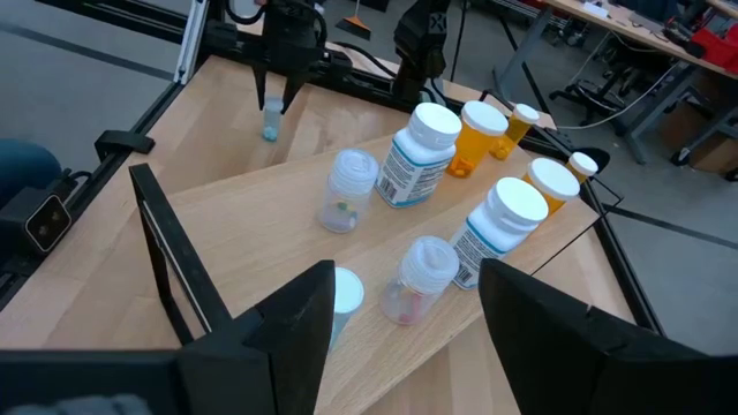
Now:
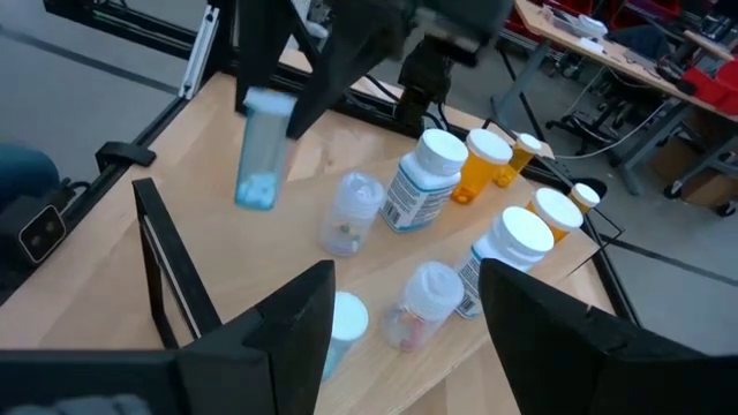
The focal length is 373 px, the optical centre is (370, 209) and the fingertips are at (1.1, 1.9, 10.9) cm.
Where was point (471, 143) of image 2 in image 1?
[465, 115]
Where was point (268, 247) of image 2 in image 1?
[267, 227]
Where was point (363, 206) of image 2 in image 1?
[359, 183]
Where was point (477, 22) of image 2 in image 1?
out of view
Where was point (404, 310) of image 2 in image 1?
[401, 285]
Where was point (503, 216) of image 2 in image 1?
[496, 187]
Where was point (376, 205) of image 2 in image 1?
[371, 181]
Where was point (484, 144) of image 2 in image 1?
[479, 116]
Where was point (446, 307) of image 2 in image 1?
[444, 279]
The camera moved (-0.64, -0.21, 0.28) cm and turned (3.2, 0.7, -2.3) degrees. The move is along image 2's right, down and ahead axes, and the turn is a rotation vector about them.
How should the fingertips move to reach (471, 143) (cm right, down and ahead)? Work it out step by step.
Match in image 1: (465, 115)
Lens distortion: small
Corrected for the turn = (465, 115) rotated by (-3.2, -0.7, 2.3) degrees = (462, 141)
Disparity in x = 462 - 471 = -9 px, too small to triangulate
Depth by eye ≈ 34.1 cm
Right of the camera = (x - centre x) × depth / focal length = (471 - 370) × 34.1 / 373 = 9.2 cm
Down from the camera = (y - centre y) × depth / focal length = (143 - 209) × 34.1 / 373 = -6.0 cm
Offset = (right, down, depth) - fingertips = (9.2, -6.0, 34.1) - (1.1, 1.9, 10.9) = (8.1, -7.9, 23.2) cm
Would closing now pinch that exact spot? no
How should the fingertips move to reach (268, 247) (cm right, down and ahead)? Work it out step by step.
Match in image 1: (267, 227)
Lens distortion: small
Corrected for the turn = (267, 227) rotated by (-3.2, -0.7, 2.3) degrees = (261, 244)
Disparity in x = 261 - 268 = -7 px, too small to triangulate
Depth by eye ≈ 26.5 cm
Right of the camera = (x - centre x) × depth / focal length = (268 - 370) × 26.5 / 373 = -7.2 cm
Down from the camera = (y - centre y) × depth / focal length = (247 - 209) × 26.5 / 373 = 2.7 cm
Offset = (right, down, depth) - fingertips = (-7.2, 2.7, 26.5) - (1.1, 1.9, 10.9) = (-8.3, 0.8, 15.6) cm
Would closing now pinch that exact spot? no
